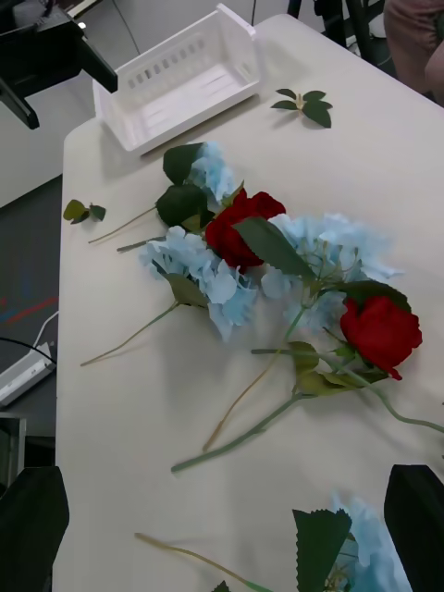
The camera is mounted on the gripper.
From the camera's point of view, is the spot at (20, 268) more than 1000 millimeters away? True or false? true
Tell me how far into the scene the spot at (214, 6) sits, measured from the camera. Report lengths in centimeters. about 212.1 centimeters
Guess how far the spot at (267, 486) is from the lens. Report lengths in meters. about 0.371 meters
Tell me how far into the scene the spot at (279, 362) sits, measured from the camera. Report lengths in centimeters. about 44.1 centimeters
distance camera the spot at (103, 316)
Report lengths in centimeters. about 59.7 centimeters
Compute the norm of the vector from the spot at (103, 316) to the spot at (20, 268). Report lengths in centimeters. about 193.7 centimeters
